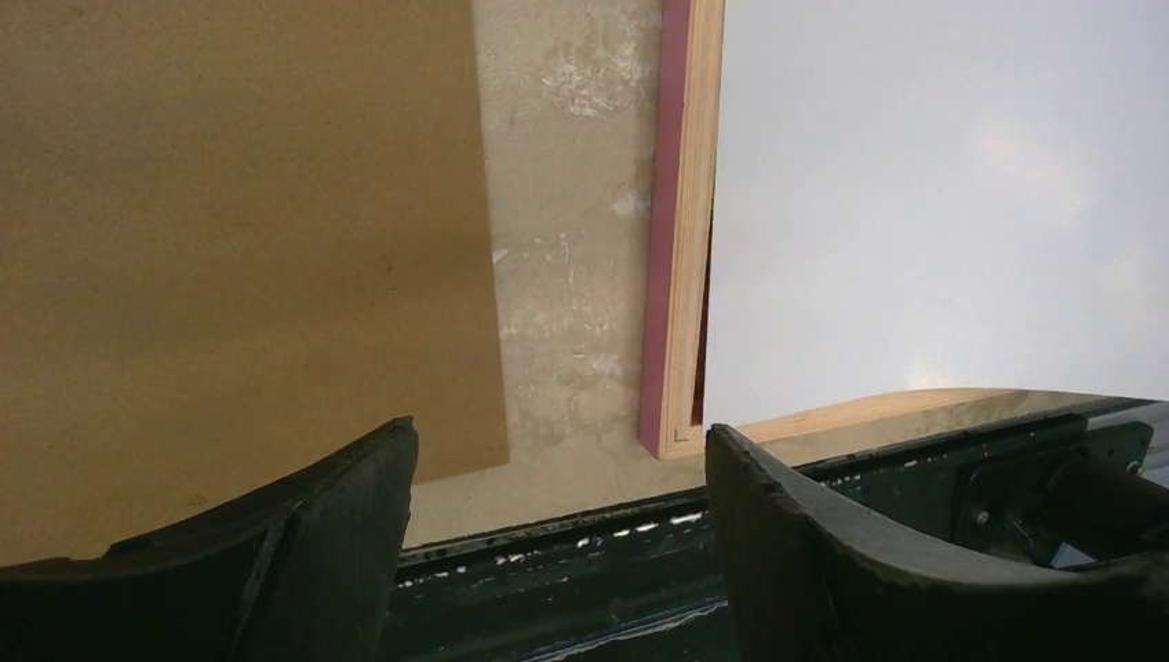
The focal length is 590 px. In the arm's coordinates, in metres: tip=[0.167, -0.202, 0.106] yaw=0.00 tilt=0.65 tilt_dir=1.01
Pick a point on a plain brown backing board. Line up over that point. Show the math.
Plain brown backing board: pixel (250, 288)
Spot straight below the gripper: (483, 334)
Offset right in the picture ≈ -0.076 m
Offset up in the picture ≈ 0.024 m
Picture right, in the arm's axes = (cos(yaw), sin(yaw)) = (cos(0.00), sin(0.00)) = (1.000, 0.000)
Picture up, in the arm's axes = (-sin(yaw), cos(yaw)) = (0.000, 1.000)
Move = offset right * picture right + offset up * picture up = -0.076 * (1.000, 0.000) + 0.024 * (0.000, 1.000) = (-0.076, 0.024) m
Goal = tip + move = (0.167, -0.202) + (-0.076, 0.024) = (0.091, -0.178) m
Length of the move = sqrt((-0.076)^2 + 0.024^2) = 0.080 m
Lined up before the move (within 0.02 m)? 0.080 >= 0.02, so no
